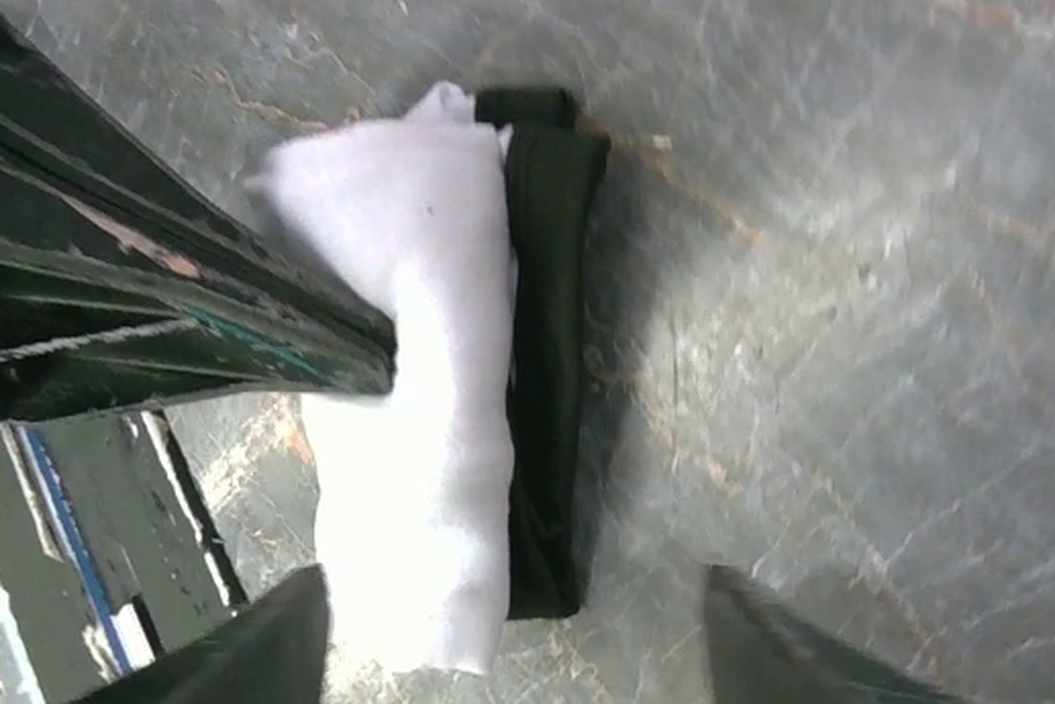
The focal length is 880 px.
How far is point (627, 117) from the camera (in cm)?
17.8
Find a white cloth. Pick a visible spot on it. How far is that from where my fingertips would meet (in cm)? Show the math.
Where the fingertips would meet: at (516, 584), depth: about 15.0 cm
White cloth: at (382, 190), depth: about 16.0 cm
Forward = object depth - fingertip depth = 16.0 - 15.0 = 1.0 cm
Right of the fingertips: about -2.4 cm
Down from the fingertips: about -7.0 cm
Total distance = sqrt(forward^2 + right^2 + down^2) = sqrt(1.0^2 + (-2.4)^2 + (-7.0)^2) = 7.5 cm
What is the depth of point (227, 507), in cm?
25.9
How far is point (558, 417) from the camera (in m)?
0.181
